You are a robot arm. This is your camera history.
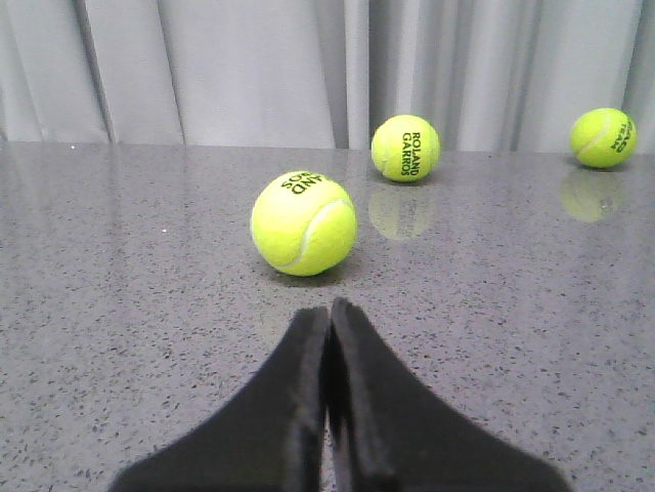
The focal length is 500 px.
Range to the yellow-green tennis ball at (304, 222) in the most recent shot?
299 mm
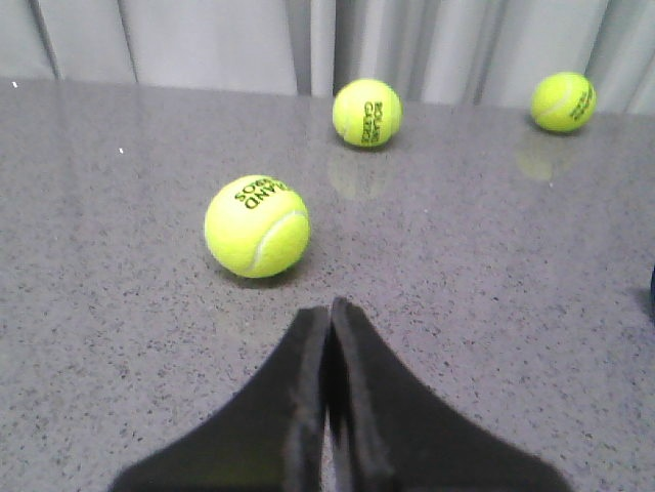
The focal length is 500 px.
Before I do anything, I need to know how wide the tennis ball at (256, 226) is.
69 mm
